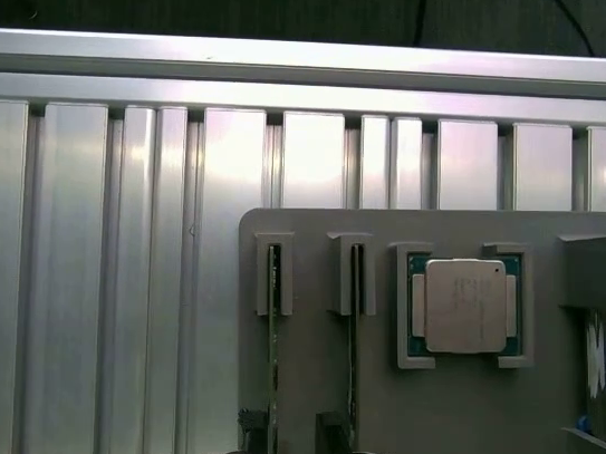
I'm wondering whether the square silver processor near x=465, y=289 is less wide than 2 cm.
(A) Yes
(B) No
B
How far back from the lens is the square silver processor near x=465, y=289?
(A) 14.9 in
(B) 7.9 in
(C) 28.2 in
B
